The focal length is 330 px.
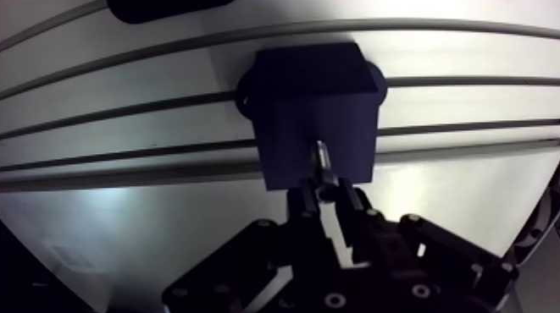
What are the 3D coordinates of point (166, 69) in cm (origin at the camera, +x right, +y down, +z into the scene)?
(-9.0, -6.9, 24.1)

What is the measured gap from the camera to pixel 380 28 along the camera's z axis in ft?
0.725

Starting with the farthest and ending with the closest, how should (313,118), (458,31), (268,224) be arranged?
(458,31)
(313,118)
(268,224)

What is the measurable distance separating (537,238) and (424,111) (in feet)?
1.024

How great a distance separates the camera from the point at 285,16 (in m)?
0.214

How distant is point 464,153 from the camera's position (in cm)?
28.7

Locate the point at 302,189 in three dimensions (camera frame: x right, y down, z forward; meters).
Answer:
(0.012, 0.016, 0.163)

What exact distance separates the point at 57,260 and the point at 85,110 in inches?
13.87

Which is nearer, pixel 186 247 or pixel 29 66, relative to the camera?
pixel 29 66

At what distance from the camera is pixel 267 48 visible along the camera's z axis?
23.1 centimetres

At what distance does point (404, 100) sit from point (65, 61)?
294mm

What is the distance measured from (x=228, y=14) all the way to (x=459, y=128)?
22.9cm

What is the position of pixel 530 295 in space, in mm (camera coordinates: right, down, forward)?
(2068, 1123, 1889)

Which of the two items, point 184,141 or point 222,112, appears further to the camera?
point 184,141

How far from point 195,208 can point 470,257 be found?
0.285 metres

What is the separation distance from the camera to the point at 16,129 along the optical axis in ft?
0.910

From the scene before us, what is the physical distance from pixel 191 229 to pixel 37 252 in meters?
0.334

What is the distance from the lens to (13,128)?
0.276 m

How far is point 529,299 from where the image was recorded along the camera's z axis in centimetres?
189.6

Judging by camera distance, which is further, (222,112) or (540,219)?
(540,219)

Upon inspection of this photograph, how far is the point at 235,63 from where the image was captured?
240 mm

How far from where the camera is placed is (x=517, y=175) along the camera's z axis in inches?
11.67

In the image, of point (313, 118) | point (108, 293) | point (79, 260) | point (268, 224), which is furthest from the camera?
point (108, 293)
